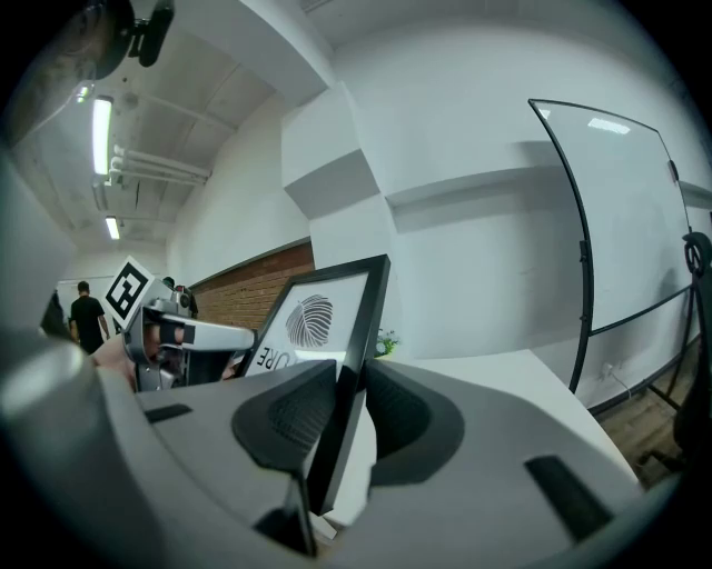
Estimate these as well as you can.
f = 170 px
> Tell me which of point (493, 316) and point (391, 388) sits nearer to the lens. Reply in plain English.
Out of point (493, 316) and point (391, 388), closest to the camera is point (391, 388).
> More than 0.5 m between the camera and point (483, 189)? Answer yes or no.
Yes
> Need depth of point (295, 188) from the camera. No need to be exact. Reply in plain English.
As far as I can tell, point (295, 188) is 0.70 m from the camera.
